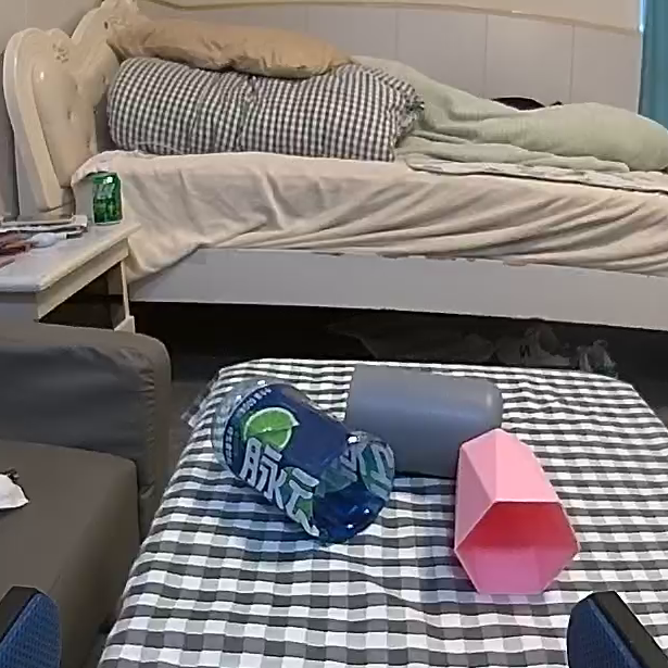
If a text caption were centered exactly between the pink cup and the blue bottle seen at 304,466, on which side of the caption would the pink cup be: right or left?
Right
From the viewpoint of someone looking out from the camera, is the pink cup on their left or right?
Right
